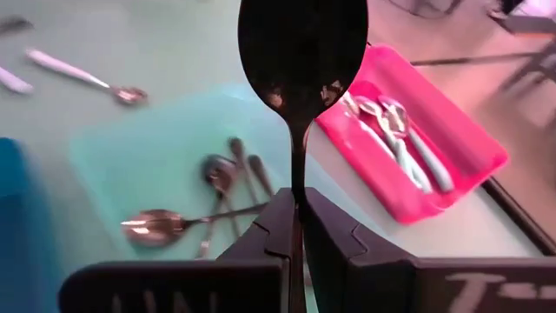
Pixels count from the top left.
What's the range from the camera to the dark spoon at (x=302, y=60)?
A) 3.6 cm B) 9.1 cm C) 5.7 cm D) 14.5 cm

B)

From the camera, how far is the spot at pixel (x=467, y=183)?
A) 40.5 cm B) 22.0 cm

A)

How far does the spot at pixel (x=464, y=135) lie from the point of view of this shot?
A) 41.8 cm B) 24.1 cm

A)

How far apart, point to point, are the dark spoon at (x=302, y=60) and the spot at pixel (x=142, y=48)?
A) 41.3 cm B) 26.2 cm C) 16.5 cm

A)

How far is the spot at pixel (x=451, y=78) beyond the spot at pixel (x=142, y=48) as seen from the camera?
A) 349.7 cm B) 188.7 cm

B)

